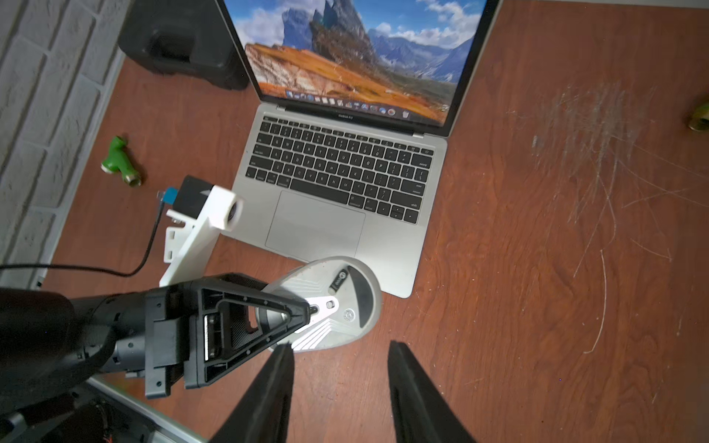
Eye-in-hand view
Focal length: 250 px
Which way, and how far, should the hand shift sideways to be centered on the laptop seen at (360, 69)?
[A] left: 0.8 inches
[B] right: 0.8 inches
B
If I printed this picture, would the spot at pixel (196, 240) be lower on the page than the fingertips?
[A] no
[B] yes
A
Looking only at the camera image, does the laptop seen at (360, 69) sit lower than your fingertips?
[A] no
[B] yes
A
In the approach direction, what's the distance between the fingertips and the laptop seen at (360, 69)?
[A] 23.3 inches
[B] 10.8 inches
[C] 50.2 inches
B
